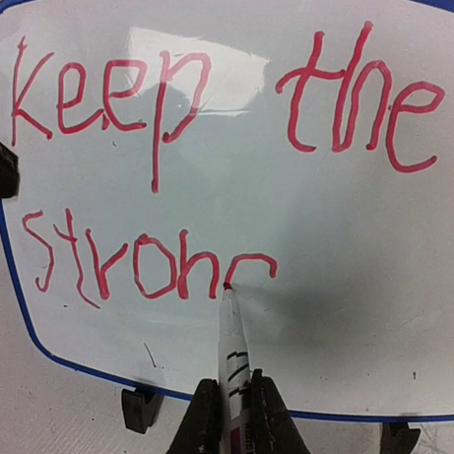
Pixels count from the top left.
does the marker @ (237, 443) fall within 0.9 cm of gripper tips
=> No
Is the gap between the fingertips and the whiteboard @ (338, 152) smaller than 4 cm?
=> No
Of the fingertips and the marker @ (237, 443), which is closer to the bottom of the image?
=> The marker @ (237, 443)
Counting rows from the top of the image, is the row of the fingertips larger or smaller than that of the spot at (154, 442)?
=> Smaller
